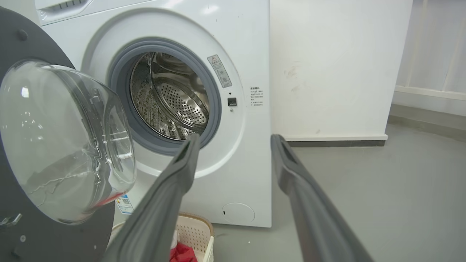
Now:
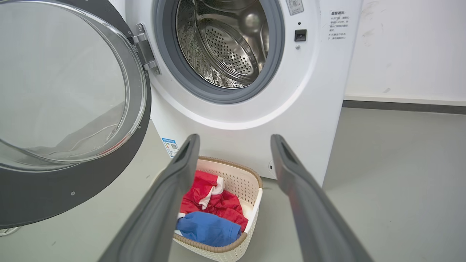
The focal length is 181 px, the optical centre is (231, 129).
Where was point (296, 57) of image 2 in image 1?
[231, 117]
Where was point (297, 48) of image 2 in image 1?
[231, 110]
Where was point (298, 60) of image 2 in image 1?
[233, 119]
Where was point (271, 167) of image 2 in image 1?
[224, 212]
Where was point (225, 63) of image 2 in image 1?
[180, 114]
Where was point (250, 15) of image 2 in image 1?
[198, 78]
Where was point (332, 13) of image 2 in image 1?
[250, 88]
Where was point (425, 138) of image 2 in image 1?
[353, 169]
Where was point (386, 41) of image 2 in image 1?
[310, 94]
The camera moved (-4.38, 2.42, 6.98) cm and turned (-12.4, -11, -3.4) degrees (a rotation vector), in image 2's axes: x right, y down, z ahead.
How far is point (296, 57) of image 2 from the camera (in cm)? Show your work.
In image 1: (231, 117)
Lens distortion: small
Without the rotation = (231, 117) rotated by (12.4, 11, 3.4) degrees = (269, 77)
Disparity in x = 269 - 296 = -27 px
Pixels from centre = 269 - 231 = 38 px
Depth = (focal length · move right - pixels from centre · move ahead) / disparity = (181 · (-4.38) - 38 · 6.98) / (-27) = (-792.78 - 265.24) / (-27) = -1058.02 / (-27) = 39.2 cm
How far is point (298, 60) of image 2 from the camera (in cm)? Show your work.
In image 1: (233, 119)
Lens distortion: small
Without the rotation = (233, 119) rotated by (12.4, 11, 3.4) degrees = (271, 79)
Disparity in x = 271 - 298 = -27 px
Pixels from centre = 271 - 231 = 40 px
Depth = (focal length · move right - pixels from centre · move ahead) / disparity = (181 · (-4.38) - 40 · 6.98) / (-27) = (-792.78 - 279.2) / (-27) = -1071.98 / (-27) = 39.7 cm
